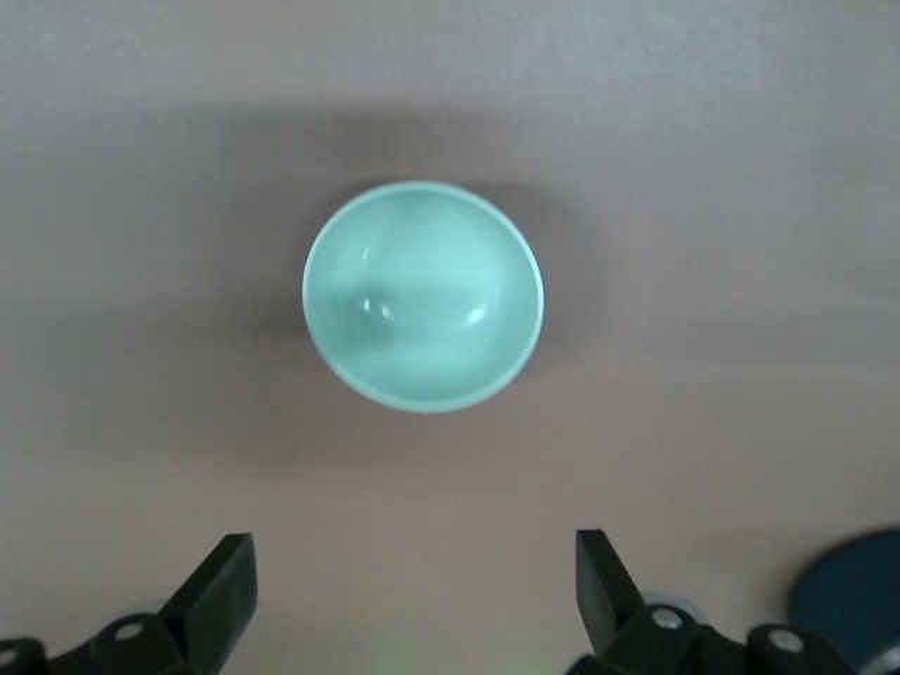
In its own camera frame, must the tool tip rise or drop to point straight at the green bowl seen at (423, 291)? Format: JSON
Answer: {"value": "up"}
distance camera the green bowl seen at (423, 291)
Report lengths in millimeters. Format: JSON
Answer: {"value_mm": 349}
